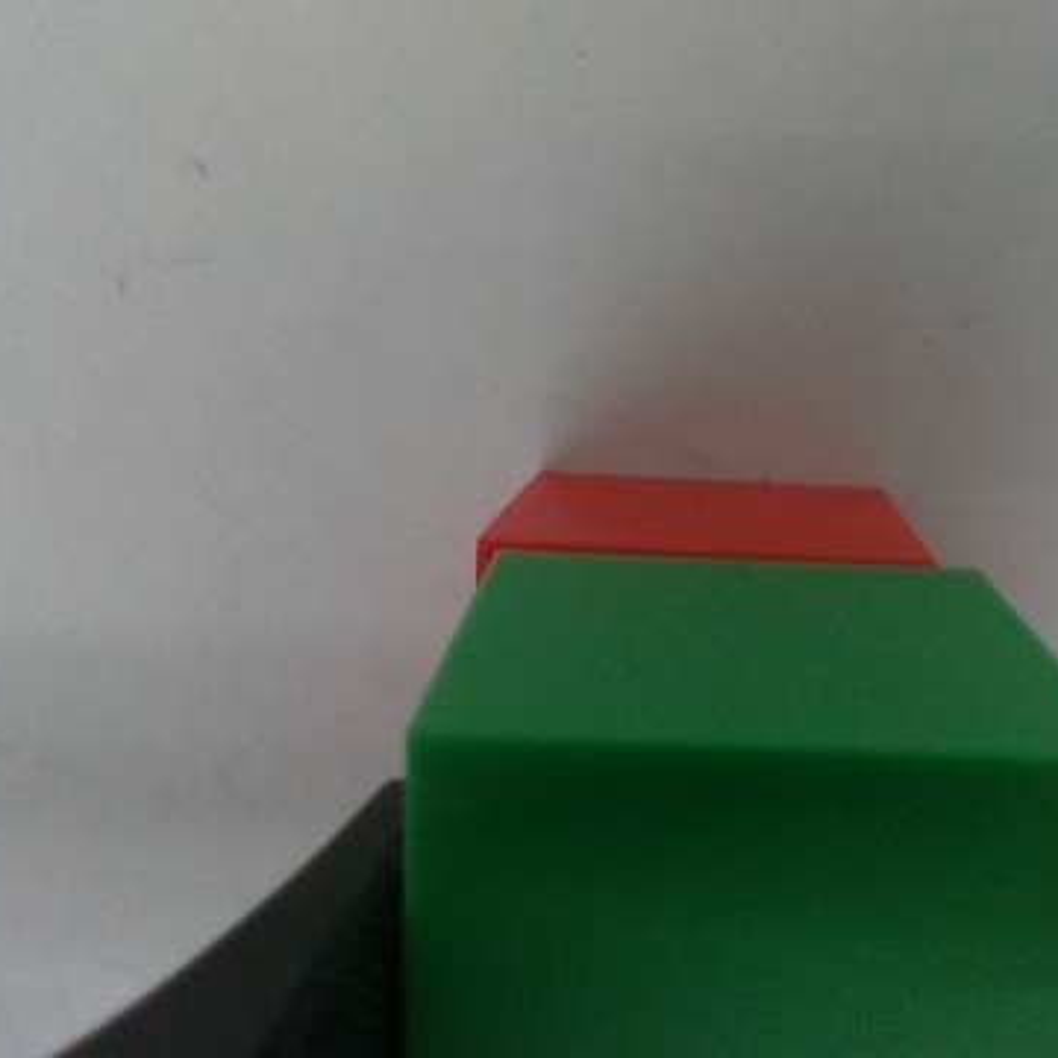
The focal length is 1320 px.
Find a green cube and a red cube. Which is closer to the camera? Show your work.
Green cube: pixel (768, 839), depth ≈ 10.4 cm
Red cube: pixel (703, 524), depth ≈ 16.7 cm
Compare the depths: 10.4 < 16.7
Closer to the camera: green cube
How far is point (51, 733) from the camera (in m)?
0.20
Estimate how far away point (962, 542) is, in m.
0.19
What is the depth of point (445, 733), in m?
0.10
